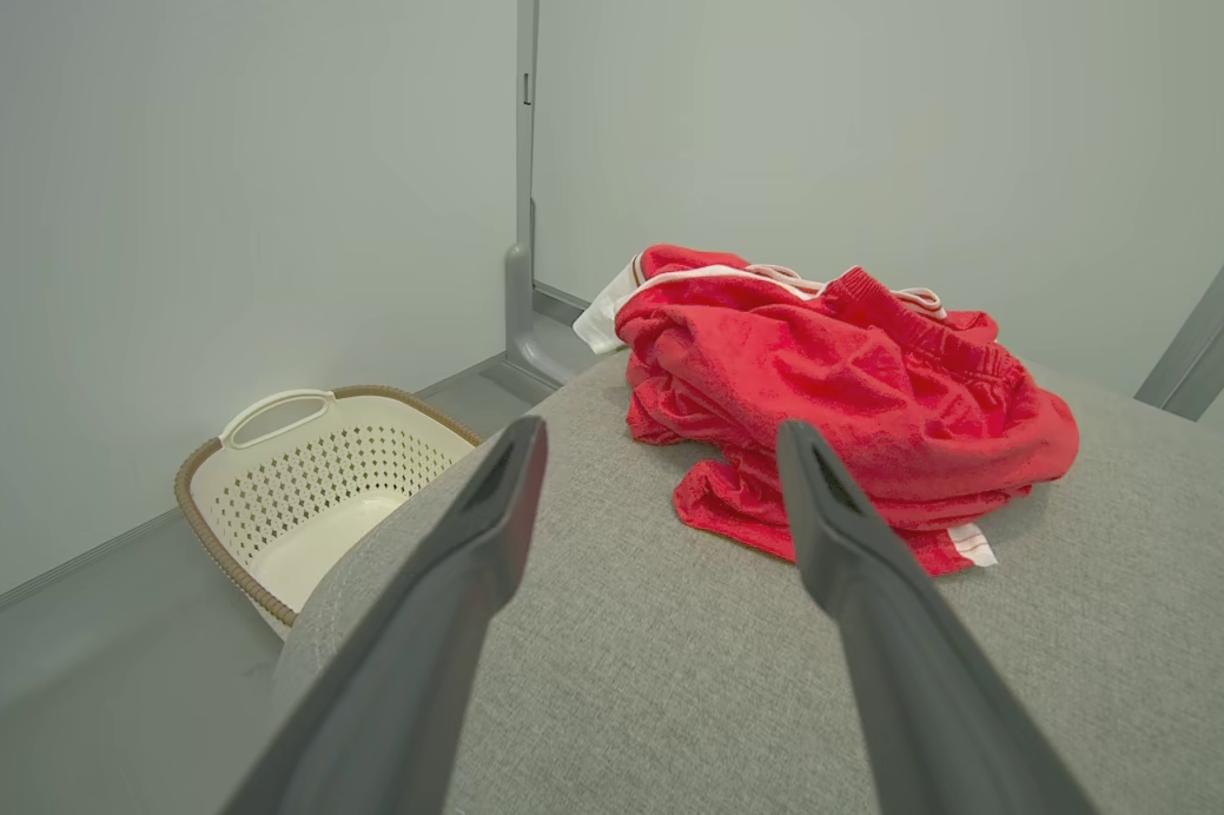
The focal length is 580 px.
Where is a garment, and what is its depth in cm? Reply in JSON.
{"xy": [762, 345], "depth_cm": 27.5}
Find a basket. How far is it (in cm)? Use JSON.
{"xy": [285, 492], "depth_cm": 65.9}
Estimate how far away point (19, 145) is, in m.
0.359
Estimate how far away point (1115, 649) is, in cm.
23.0
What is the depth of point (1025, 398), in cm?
26.3
